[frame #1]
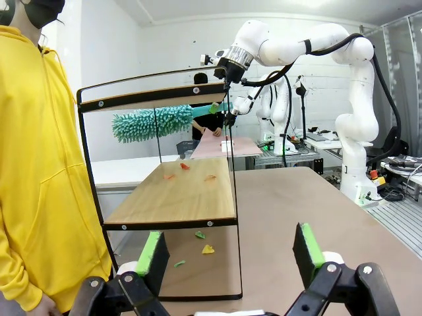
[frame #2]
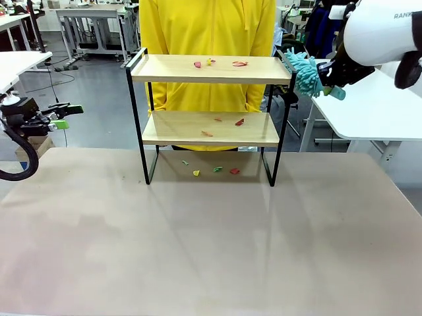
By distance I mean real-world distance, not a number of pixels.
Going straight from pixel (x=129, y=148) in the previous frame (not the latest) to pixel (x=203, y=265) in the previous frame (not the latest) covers 8.1 feet.
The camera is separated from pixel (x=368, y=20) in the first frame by 9.2 feet.
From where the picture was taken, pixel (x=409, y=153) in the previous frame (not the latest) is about 8.8 feet away.
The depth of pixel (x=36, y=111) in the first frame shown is 1.2 feet.
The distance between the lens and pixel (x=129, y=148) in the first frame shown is 8.8 feet.
